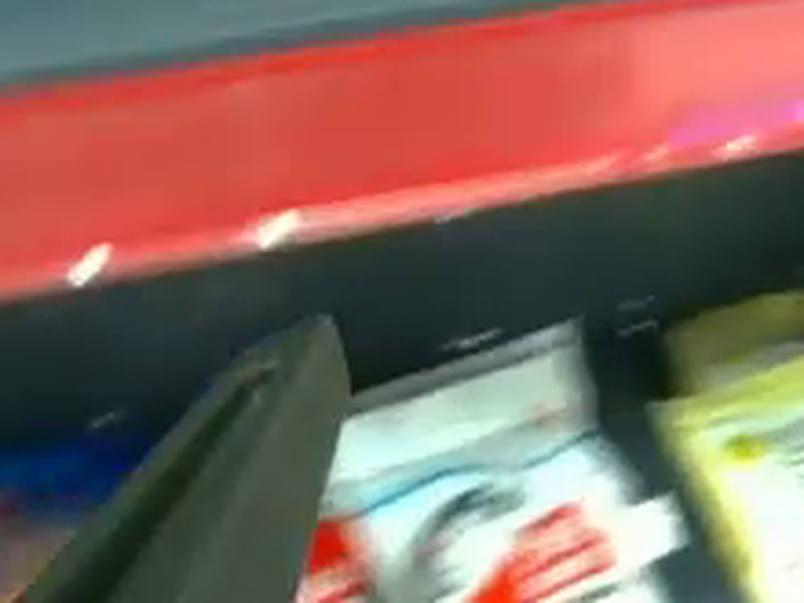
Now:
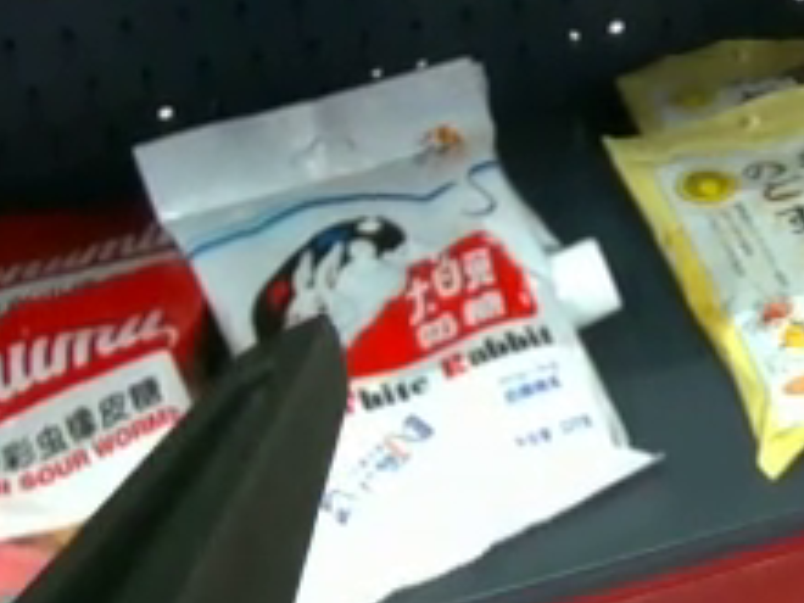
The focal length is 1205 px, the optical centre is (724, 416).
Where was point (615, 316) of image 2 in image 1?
[681, 551]
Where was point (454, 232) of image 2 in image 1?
[549, 499]
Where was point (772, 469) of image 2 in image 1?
out of view
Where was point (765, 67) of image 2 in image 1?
[789, 326]
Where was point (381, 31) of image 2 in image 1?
[492, 297]
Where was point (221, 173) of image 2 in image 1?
[380, 444]
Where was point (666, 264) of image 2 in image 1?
[710, 507]
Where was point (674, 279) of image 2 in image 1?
[716, 520]
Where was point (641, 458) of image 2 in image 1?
out of view
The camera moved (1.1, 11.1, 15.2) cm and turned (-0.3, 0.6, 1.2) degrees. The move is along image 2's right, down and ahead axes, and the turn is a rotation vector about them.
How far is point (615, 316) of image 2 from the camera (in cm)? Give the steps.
Same point in image 1: (681, 551)
Lens distortion: small
Without the rotation = (681, 551) rotated by (0.3, -0.6, -1.2) degrees = (671, 546)
Parallax in y = 546 - 316 = 230 px
Pixels from centre = 546 - 416 = 130 px
Depth = (focal length · move down - pixels from centre · move ahead) / parallax = (1205 · 11.1 - 130 · 15.2) / 230 = (13375.5 - 1976) / 230 = 11399.5 / 230 = 49.6 cm
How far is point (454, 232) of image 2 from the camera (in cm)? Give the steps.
Same point in image 1: (549, 499)
Lens distortion: small
Without the rotation = (549, 499) rotated by (0.3, -0.6, -1.2) degrees = (538, 497)
Parallax in y = 497 - 232 = 265 px
Pixels from centre = 497 - 416 = 81 px
Depth = (focal length · move down - pixels from centre · move ahead) / parallax = (1205 · 11.1 - 81 · 15.2) / 265 = (13375.5 - 1231.2) / 265 = 12144.3 / 265 = 45.8 cm
